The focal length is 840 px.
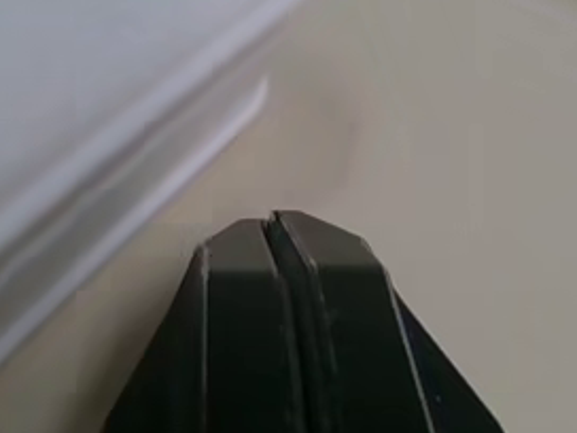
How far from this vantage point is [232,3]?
9.3 cm

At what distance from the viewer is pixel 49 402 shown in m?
0.09

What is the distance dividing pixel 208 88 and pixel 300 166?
28 mm

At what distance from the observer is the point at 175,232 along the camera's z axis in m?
0.10

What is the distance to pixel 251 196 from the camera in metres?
0.11

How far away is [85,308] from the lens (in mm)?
92

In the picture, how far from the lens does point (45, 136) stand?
0.236 feet

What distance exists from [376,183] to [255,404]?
0.06 meters

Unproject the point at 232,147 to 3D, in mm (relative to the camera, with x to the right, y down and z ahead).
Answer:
(-8, -9, 110)

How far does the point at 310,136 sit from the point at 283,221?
0.04m

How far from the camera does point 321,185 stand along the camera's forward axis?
11.6cm

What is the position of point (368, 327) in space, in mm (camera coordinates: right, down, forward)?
(6, 9, 68)

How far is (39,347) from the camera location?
0.290ft

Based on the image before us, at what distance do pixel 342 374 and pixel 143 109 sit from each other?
3.3cm

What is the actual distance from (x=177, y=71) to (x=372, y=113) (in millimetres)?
48

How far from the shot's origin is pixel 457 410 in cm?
6.6

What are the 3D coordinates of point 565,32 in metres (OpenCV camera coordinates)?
(0.050, -0.033, 0.158)
